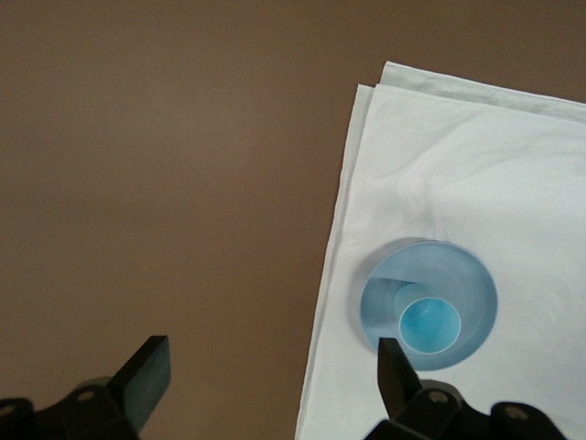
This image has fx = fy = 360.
From the camera, how far is the spot at pixel (440, 14)?
0.464 metres
The spot at pixel (146, 228) is how far from the spot at pixel (197, 280)?
0.107 metres
distance camera the spot at pixel (515, 254)
0.511 metres
Distance from camera to the spot at pixel (375, 423): does it exceed 1 metre? Reply YES or NO.
NO
Guess how far the spot at pixel (483, 386) is from the lens.
0.546 metres
distance camera the spot at pixel (146, 228)
0.523 metres
Would the spot at pixel (197, 280) be more than 0.4 metres from the camera in this shot? Reply YES or NO.
YES
